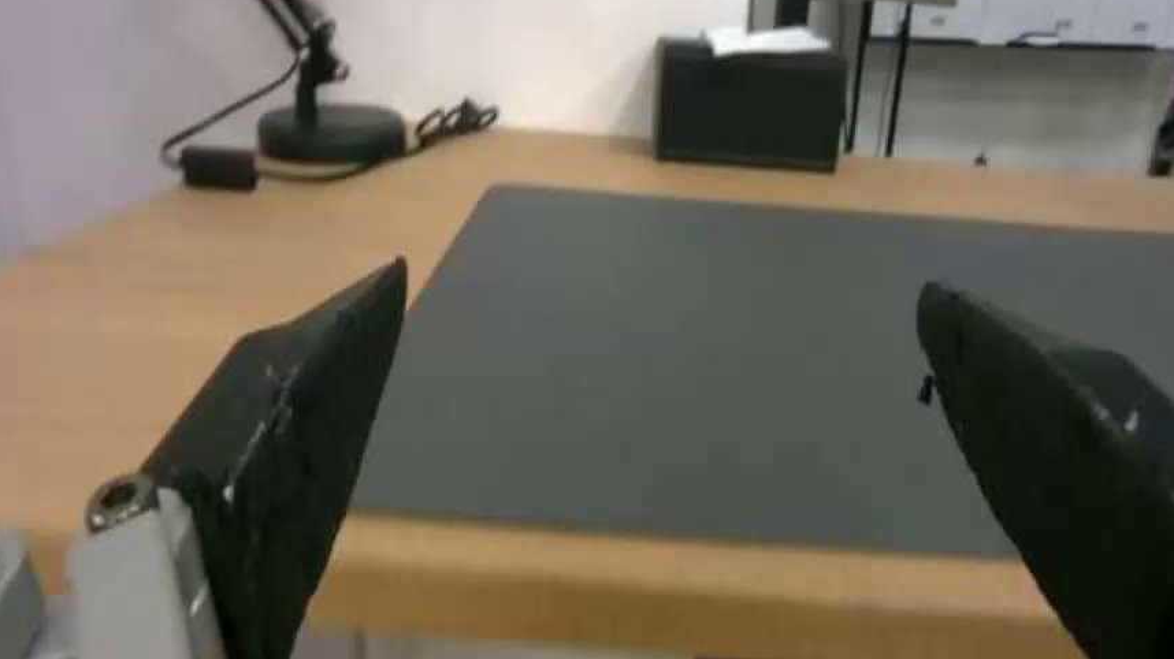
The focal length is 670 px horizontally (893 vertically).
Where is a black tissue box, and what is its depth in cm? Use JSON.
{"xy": [747, 110], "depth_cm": 72.1}
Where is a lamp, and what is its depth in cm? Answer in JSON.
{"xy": [305, 133], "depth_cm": 65.9}
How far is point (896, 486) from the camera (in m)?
0.28
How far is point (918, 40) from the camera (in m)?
2.72
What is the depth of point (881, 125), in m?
2.94
